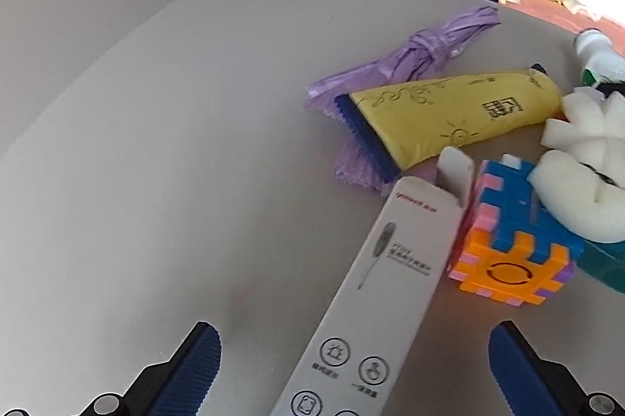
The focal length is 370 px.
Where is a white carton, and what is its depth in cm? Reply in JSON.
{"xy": [330, 395], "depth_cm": 9.2}
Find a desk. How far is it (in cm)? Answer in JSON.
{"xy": [53, 214], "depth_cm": 14.5}
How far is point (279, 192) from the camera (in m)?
0.160
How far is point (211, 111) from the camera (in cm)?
18.6
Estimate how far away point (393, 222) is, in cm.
12.1
